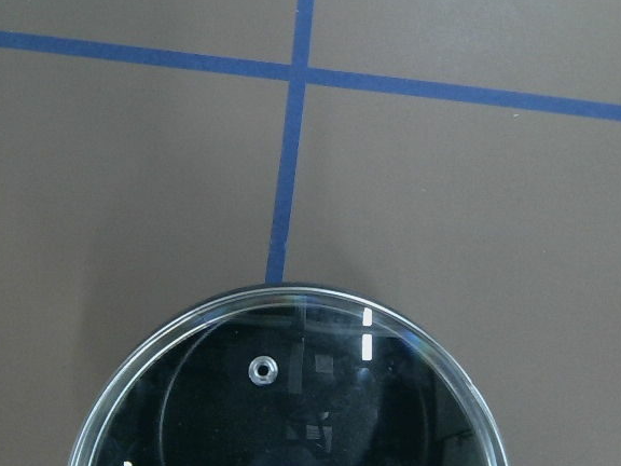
camera to the spot at pixel (25, 312) distance pls
Measure in m. Round it.
Answer: 0.29
Find the distance between the spot at pixel (359, 257) and the spot at pixel (589, 78). Measure in m. Round it.
Answer: 0.18
Is the camera more than 0.6 metres away from the spot at pixel (591, 336)? (yes/no)
Answer: no
How far is the spot at pixel (25, 312) located from the spot at pixel (497, 191) in m? Round it.
Answer: 0.28
